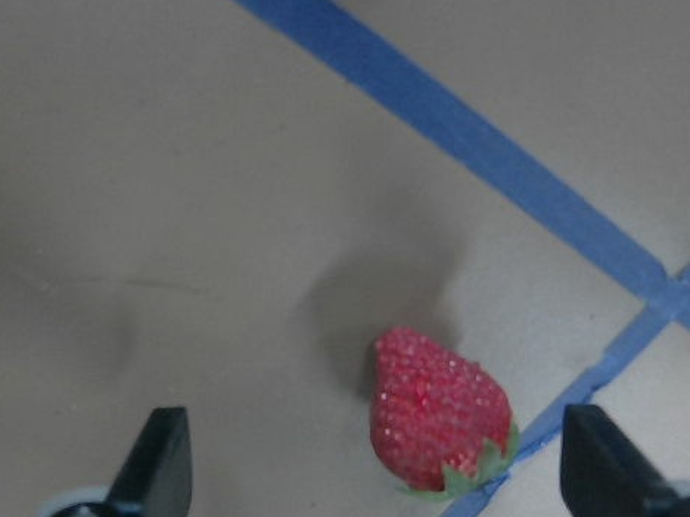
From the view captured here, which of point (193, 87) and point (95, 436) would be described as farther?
point (95, 436)

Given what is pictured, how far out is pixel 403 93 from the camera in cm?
13.5

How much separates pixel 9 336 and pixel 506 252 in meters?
0.109

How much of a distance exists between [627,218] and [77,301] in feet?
0.402

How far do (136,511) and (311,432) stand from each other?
6.6 cm

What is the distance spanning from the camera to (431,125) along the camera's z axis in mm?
140

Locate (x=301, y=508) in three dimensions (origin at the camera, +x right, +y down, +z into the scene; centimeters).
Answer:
(-1.1, 6.6, 18.0)

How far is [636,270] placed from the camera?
0.167 metres

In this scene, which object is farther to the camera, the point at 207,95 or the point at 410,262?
the point at 410,262

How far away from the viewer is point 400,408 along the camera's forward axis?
0.147 m

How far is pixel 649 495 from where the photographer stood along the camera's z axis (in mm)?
111

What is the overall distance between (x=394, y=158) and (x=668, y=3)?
62 millimetres

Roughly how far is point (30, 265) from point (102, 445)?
4.8 cm

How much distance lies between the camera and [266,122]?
133 millimetres

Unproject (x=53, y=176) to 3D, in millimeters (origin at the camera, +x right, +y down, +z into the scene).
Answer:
(-55, -16, 129)

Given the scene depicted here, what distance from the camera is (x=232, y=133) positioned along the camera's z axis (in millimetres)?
132

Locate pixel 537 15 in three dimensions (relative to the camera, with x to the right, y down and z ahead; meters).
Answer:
(0.037, -0.047, 0.134)

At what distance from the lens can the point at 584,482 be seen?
0.134 m

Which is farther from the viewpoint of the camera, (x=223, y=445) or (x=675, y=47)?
(x=223, y=445)

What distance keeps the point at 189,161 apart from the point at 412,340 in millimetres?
63

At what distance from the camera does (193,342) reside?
15.1 centimetres
